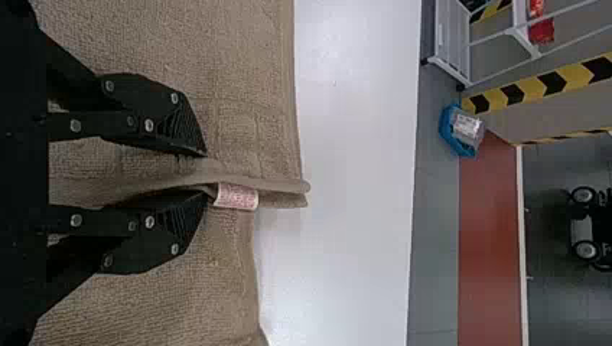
the small pale label at [237, 198] depth from viewpoint ... 8 in
camera-to-point at [308, 61] distance ... 11 in
the point at [44, 143] distance from lens ... 4 in
sensor-to-point at [273, 212] distance ... 9 in
